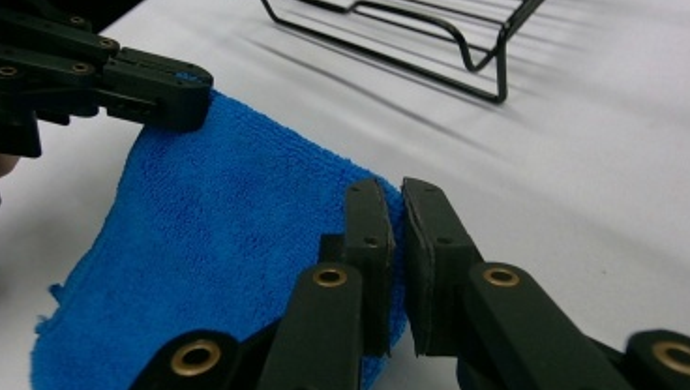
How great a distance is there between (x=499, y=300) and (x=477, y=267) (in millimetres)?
10

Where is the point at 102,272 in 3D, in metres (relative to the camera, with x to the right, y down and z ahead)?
(-0.111, 0.036, 0.189)

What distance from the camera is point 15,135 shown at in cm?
16.7

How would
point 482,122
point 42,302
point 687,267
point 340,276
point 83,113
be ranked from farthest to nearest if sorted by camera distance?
point 42,302, point 482,122, point 83,113, point 687,267, point 340,276

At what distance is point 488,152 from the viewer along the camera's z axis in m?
0.186

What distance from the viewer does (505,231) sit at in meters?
0.163

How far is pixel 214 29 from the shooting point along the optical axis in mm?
339

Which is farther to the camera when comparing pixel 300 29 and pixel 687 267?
pixel 300 29

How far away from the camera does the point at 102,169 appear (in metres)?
0.281

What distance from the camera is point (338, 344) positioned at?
5.6 centimetres

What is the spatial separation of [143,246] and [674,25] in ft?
0.884

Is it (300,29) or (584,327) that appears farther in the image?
(300,29)

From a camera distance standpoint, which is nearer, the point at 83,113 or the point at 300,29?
the point at 83,113

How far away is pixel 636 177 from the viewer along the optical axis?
0.157 metres

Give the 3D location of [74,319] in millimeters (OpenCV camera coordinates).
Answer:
(-123, 57, 189)

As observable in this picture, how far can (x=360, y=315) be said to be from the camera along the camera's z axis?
6.5 cm

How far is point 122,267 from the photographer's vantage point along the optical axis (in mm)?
185

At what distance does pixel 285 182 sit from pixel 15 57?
0.110 meters

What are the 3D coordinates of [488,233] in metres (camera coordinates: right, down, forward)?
(0.059, 0.016, 0.165)

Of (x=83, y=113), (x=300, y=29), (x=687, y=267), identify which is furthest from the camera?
(x=300, y=29)

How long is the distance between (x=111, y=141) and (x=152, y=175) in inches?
5.48

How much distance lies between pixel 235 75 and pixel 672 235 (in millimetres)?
264

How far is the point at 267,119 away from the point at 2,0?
0.128 m
